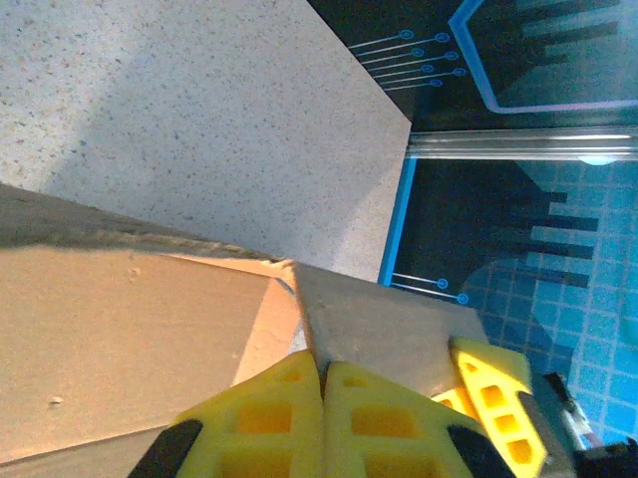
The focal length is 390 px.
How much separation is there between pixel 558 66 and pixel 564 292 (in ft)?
1.045

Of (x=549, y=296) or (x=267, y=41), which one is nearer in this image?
(x=267, y=41)

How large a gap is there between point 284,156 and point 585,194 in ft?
1.522

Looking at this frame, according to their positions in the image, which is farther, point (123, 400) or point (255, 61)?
point (255, 61)

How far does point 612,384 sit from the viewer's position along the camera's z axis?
0.520 meters

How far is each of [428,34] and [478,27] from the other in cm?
5.7

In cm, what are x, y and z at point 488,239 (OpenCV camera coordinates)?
(28.6, 0.2, 65.1)

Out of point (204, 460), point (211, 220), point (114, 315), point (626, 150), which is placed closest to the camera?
point (204, 460)

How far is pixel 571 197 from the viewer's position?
1.946 feet

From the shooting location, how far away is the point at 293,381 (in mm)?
78

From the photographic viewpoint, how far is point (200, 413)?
0.066m

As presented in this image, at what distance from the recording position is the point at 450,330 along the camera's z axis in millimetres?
201

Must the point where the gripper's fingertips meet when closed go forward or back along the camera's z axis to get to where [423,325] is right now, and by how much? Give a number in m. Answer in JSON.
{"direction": "forward", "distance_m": 0.080}

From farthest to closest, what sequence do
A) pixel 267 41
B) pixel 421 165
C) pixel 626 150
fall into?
1. pixel 421 165
2. pixel 626 150
3. pixel 267 41

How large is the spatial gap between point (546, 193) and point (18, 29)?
66.9 cm

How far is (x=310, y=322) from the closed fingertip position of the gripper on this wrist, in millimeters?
18

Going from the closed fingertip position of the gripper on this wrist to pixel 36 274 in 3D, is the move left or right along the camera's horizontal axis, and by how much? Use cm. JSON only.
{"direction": "left", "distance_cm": 18.0}

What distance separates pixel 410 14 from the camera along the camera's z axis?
43.7cm

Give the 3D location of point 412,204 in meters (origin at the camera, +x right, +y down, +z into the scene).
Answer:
(0.179, -0.065, 0.747)

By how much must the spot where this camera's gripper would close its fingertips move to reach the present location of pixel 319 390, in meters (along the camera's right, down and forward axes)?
(-0.001, -0.005, -0.019)

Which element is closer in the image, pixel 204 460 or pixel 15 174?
pixel 204 460

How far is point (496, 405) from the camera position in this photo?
179mm

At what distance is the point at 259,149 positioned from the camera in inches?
16.60

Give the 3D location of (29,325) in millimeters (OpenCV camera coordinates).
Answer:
(-186, 56, 246)

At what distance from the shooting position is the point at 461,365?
19.0 centimetres

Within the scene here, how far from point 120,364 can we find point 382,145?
48.9cm

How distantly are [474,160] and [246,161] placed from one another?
456mm
